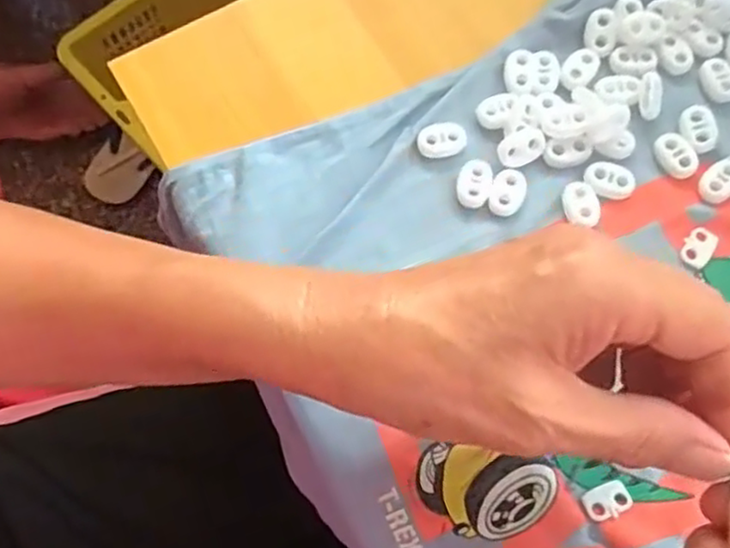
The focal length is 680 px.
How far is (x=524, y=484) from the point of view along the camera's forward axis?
0.27 m

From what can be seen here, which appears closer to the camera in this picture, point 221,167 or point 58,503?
point 221,167

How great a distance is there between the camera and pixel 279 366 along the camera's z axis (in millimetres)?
210

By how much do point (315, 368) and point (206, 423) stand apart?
0.708 feet

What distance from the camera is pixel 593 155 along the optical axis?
31.6cm

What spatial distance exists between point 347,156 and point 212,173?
0.06 meters

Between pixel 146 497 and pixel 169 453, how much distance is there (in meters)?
0.03

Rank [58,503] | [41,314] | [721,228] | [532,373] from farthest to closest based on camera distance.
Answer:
1. [58,503]
2. [721,228]
3. [41,314]
4. [532,373]

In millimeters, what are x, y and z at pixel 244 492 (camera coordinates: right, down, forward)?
(-71, 129, 396)

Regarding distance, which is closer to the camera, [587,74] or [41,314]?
[41,314]

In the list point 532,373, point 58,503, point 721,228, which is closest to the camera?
point 532,373

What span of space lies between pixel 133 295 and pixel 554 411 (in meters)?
0.13

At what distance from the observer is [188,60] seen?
344 millimetres

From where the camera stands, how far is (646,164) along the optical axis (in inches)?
12.54

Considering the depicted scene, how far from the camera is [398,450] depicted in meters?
0.27

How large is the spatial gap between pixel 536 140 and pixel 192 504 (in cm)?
27.4

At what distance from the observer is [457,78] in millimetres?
331

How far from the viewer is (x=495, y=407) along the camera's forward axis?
186mm

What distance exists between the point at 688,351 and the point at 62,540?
1.078 ft

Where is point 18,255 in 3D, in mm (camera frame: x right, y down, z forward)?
(-121, -6, 238)

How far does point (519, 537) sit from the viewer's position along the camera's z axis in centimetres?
26.5

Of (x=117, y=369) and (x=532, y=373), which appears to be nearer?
(x=532, y=373)

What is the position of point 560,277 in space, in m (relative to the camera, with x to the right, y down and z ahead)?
(0.053, 0.001, 0.184)
